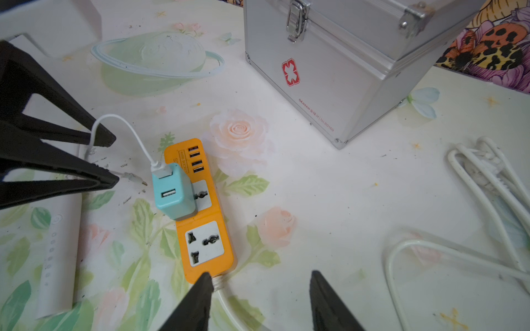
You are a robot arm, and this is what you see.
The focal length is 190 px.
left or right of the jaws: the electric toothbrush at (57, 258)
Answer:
left
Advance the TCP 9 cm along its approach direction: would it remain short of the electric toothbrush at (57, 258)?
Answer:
no
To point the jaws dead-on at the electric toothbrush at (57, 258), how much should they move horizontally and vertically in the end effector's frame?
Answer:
21.0 cm to the left and 7.0 cm down
